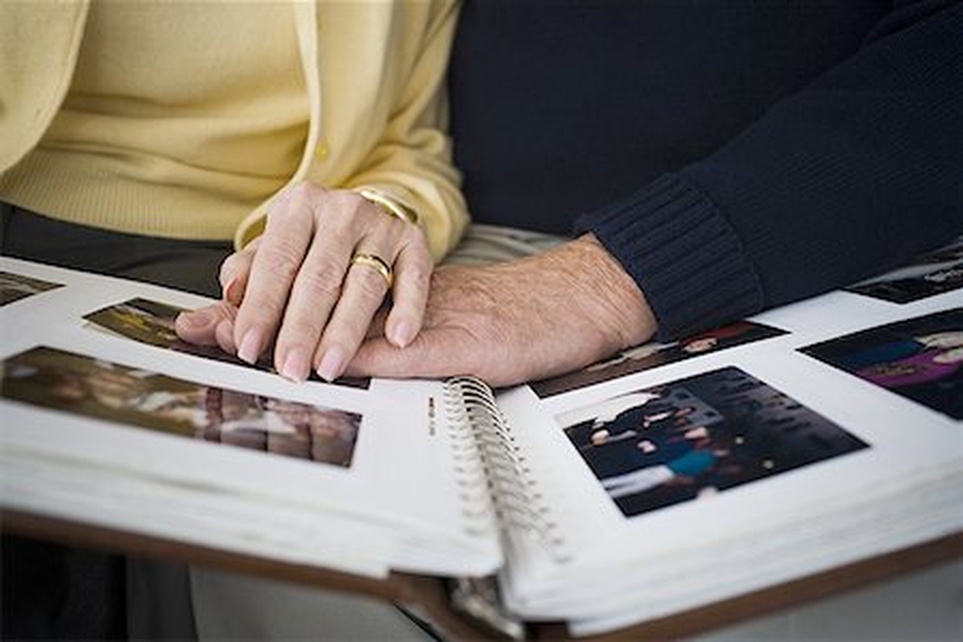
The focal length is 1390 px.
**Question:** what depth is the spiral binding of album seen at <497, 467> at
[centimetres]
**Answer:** Approximately 63.2 centimetres

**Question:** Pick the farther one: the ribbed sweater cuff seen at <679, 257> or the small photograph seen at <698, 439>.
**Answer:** The ribbed sweater cuff

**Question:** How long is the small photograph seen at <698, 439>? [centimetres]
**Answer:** Approximately 13.1 centimetres

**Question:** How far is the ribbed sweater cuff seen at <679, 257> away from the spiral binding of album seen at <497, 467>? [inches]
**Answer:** Approximately 7.1 inches

